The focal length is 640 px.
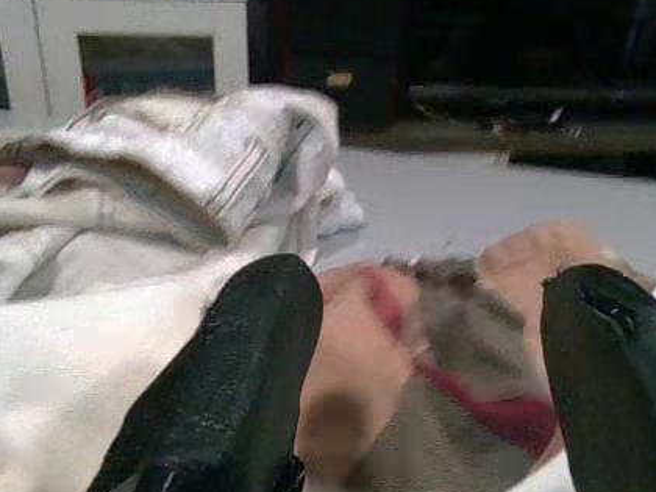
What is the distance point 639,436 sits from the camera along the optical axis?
66 mm

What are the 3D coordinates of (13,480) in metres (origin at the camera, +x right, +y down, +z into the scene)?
(-0.063, 0.047, 0.130)

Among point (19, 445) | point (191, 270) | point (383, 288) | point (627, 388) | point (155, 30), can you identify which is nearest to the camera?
point (627, 388)

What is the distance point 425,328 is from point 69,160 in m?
0.266

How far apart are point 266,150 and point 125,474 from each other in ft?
1.035

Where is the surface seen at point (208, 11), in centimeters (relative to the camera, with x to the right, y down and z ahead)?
(-21.2, -41.8, 114.6)

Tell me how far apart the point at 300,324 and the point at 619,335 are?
4.3cm

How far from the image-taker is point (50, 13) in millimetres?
1101

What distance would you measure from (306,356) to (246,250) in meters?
0.264

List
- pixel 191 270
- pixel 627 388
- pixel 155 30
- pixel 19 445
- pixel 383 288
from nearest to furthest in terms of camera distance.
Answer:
1. pixel 627 388
2. pixel 19 445
3. pixel 383 288
4. pixel 191 270
5. pixel 155 30

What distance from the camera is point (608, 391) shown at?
7.5 cm

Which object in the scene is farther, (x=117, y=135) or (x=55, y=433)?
(x=117, y=135)

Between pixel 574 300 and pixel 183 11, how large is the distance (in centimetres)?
116.8

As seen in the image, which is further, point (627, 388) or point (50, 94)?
point (50, 94)

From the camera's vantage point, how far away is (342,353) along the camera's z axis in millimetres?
145

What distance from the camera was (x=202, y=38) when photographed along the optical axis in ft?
3.831

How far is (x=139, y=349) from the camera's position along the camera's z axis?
0.157m

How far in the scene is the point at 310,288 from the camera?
0.102 m

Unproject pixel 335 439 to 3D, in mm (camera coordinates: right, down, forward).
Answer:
(2, 41, 135)

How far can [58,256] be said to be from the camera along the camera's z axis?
356mm

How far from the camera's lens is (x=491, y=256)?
242 millimetres

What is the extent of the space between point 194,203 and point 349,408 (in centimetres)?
22.6

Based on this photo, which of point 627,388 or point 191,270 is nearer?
point 627,388
